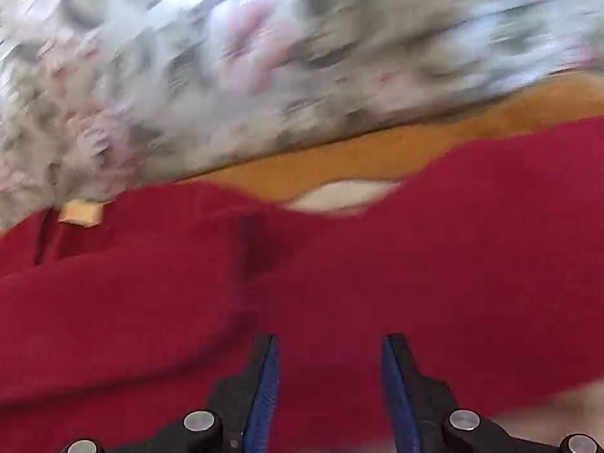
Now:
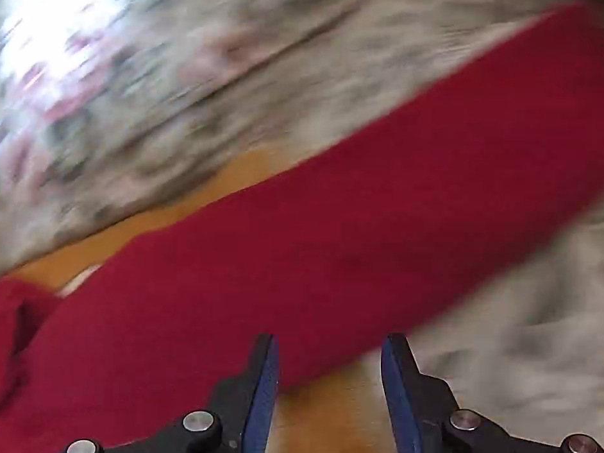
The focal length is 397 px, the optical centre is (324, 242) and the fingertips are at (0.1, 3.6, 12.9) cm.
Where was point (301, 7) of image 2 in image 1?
out of view
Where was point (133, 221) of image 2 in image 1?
[404, 132]
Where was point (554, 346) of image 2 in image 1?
out of view
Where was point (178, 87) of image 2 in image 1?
out of view
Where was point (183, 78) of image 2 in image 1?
out of view
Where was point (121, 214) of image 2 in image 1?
[384, 121]
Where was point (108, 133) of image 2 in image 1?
[393, 17]
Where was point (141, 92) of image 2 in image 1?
out of view
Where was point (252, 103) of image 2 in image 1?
[568, 29]
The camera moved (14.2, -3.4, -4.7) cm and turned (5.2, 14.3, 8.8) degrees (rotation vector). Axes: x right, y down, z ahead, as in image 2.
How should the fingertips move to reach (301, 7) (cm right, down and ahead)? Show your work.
Match in image 1: out of view, so can't triangulate
Depth by eye ≈ 26.3 cm
Right of the camera ≈ -1.7 cm
Down from the camera ≈ -17.9 cm
From the fingertips = (right, down, depth) − fingertips = (-1.7, -17.9, 26.3) − (0.1, 3.6, 12.9) = (-1.8, -21.5, 13.4) cm
Would the fingertips close on that exact spot? no
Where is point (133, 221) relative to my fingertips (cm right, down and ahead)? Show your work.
Match in image 1: (404, 132)
Lens distortion: too large to triangulate
Depth by eye ≈ 30.6 cm
Right of the camera ≈ -16.1 cm
Down from the camera ≈ -1.8 cm
From the fingertips = (right, down, depth) − fingertips = (-16.1, -1.8, 30.6) − (0.1, 3.6, 12.9) = (-16.2, -5.4, 17.7) cm
Would the fingertips close on that exact spot? no
